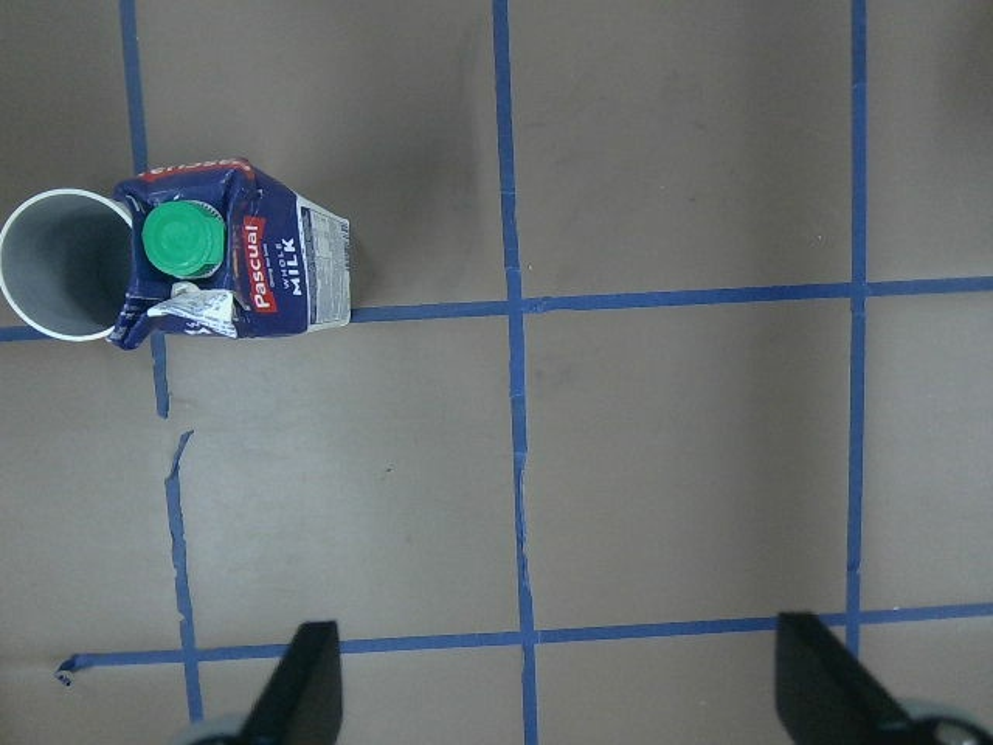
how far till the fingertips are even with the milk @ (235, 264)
152 millimeters.
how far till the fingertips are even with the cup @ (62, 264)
295 millimeters.
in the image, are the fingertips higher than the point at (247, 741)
Yep.
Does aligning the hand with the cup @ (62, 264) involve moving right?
Nope.
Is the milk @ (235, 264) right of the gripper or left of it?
Left.
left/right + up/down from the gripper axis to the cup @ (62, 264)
Left: 283 millimeters; up: 92 millimeters.
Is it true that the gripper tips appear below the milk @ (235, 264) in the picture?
Yep.
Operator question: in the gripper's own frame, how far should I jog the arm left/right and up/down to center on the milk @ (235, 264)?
Left: 123 millimeters; up: 87 millimeters.
